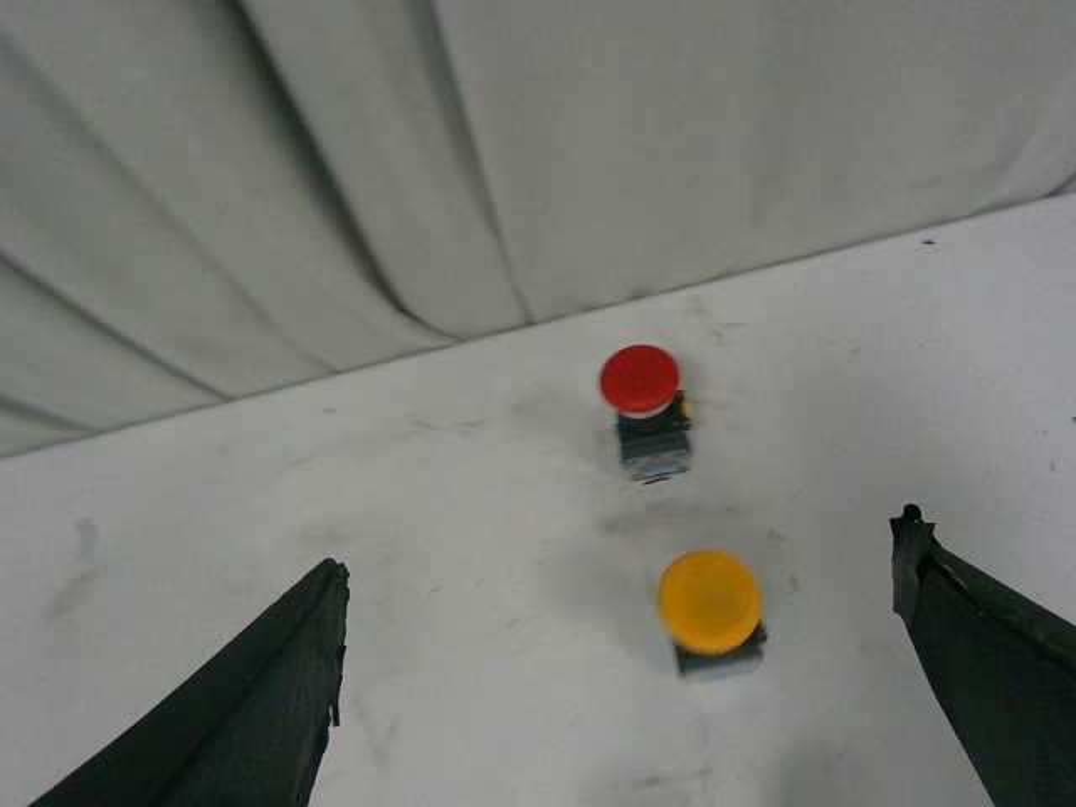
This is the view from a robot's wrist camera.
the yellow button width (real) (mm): 37
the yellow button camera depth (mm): 246
